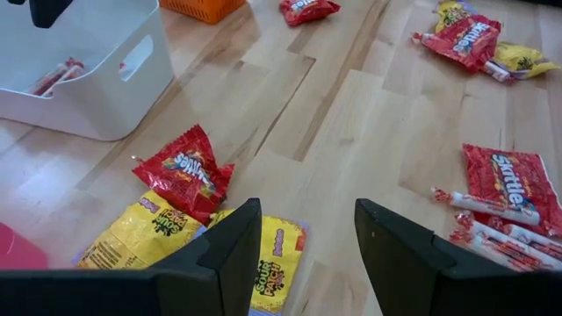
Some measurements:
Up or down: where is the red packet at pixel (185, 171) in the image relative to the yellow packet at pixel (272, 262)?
up
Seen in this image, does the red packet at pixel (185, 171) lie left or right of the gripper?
left
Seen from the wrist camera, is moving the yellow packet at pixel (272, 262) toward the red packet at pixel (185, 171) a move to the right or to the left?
left
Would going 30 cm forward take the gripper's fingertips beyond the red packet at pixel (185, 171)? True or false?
True.
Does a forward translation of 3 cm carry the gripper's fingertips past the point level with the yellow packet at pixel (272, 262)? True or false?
False.
